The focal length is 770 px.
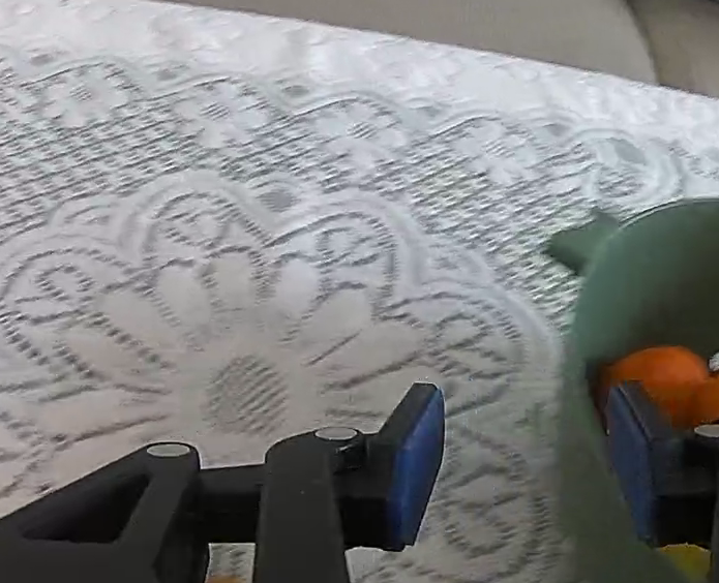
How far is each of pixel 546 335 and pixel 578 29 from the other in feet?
1.107

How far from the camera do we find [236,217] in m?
0.340

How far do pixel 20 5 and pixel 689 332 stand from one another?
0.429 metres

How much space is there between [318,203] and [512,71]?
0.191 metres

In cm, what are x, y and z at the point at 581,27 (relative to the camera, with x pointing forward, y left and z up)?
(56.3, -17.0, 20.8)

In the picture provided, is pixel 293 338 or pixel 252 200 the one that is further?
pixel 252 200

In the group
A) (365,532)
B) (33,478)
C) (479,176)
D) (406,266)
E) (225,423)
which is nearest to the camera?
(365,532)

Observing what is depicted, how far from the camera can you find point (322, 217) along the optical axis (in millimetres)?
349

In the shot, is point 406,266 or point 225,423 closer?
point 225,423

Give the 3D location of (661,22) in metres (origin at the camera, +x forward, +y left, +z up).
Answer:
(0.622, -0.264, 0.241)

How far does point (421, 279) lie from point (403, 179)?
67 mm

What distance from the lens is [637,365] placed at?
0.848 ft

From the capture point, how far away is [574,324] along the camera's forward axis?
21.0cm

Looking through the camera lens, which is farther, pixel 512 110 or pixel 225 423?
pixel 512 110

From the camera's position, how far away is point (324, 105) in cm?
41.0

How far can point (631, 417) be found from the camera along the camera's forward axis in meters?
0.129

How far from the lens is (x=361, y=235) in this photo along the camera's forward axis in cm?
34.5

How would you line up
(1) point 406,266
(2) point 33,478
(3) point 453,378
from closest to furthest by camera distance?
(2) point 33,478, (3) point 453,378, (1) point 406,266

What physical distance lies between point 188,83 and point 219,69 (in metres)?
0.022

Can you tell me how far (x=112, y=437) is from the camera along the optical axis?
0.840 ft

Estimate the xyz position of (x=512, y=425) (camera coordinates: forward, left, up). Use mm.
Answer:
(285, -56, -51)

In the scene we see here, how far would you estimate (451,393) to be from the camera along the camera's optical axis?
291mm

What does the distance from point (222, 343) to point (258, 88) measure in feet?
0.580
